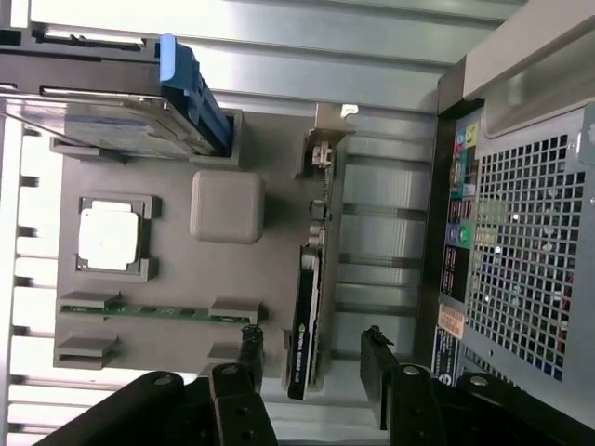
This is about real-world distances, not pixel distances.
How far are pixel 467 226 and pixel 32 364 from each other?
0.352m

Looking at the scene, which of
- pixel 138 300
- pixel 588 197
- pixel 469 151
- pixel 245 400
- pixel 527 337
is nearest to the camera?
pixel 245 400

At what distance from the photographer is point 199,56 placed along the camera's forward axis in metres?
0.289

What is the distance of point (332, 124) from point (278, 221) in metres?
0.132

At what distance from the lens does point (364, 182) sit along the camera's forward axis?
0.973 feet

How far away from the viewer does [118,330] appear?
0.286 metres

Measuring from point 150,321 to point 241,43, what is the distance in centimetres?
23.1

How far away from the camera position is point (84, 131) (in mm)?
198

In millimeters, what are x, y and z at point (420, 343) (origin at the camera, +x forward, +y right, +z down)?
(287, 97, 91)

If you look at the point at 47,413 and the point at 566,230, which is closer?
the point at 566,230

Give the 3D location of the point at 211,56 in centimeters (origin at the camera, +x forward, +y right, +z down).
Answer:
(28.9, -6.8, -13.6)

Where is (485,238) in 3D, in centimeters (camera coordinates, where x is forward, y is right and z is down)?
(22.9, 11.9, 0.7)

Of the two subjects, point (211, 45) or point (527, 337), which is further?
point (211, 45)

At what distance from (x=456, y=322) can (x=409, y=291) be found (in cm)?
5.0

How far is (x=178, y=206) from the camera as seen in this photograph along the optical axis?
28.5 cm

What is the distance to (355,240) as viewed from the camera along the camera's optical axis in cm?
29.8

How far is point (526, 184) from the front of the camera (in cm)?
19.5

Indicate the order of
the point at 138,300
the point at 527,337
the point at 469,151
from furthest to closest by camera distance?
the point at 138,300, the point at 469,151, the point at 527,337

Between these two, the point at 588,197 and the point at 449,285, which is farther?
the point at 449,285

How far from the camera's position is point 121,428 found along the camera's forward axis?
0.079m

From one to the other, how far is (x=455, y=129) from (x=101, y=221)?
0.899 ft

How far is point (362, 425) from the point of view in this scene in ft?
0.984

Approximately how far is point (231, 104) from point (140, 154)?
3.17 inches
